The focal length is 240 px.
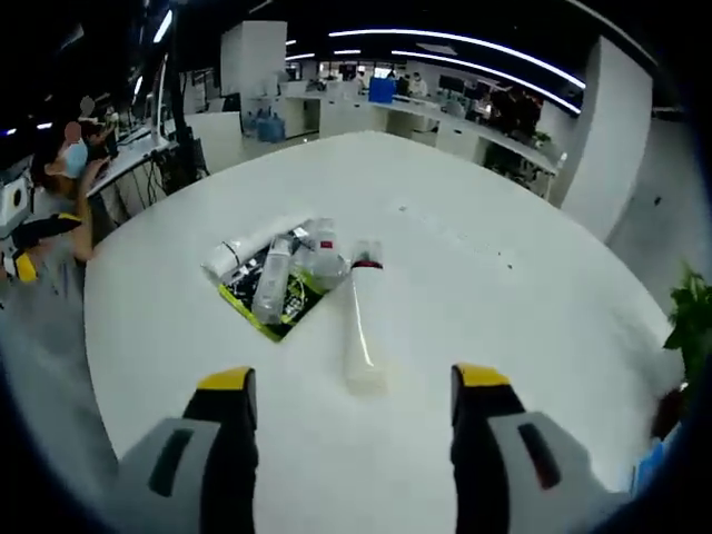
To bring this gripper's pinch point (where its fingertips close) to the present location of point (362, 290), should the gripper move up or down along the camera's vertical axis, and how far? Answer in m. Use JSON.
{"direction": "up", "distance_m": 0.030}

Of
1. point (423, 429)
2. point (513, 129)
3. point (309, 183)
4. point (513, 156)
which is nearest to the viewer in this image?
point (423, 429)

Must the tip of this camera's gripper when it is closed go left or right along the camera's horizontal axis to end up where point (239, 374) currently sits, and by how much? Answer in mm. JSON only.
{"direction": "left", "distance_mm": 64}

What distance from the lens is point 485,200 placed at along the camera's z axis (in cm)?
51.4

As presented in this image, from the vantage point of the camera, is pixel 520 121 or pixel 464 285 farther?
pixel 520 121

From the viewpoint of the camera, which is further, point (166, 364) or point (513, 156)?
point (513, 156)

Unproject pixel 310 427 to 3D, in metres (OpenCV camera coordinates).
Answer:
(-0.038, 0.141, 0.165)

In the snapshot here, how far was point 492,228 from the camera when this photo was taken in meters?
0.419

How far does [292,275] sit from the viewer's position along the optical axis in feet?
0.935

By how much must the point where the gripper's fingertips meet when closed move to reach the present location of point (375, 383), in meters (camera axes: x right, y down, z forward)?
(0.009, 0.057, 0.074)

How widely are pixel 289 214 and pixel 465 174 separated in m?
0.575

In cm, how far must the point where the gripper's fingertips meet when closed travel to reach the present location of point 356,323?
9.0

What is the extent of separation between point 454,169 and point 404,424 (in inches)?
28.13

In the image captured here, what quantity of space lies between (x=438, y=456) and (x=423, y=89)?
5.708 meters

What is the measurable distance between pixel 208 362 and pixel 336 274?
0.574ft

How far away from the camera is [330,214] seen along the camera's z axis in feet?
1.299

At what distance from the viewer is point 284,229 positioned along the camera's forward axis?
330 millimetres

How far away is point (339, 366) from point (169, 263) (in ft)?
1.002

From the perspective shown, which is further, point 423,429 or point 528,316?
point 528,316

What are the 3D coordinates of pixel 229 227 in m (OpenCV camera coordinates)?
(-0.212, -0.065, 0.355)

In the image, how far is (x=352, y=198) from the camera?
44.2cm

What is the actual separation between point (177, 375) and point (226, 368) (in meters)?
0.064

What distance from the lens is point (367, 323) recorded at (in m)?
0.215

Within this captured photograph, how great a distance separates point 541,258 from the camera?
0.366 meters

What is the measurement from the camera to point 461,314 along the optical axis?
265mm

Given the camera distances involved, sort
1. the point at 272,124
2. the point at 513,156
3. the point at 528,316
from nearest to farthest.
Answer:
the point at 528,316 < the point at 513,156 < the point at 272,124

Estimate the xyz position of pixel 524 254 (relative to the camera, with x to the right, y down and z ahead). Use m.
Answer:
(0.334, -0.022, 0.369)
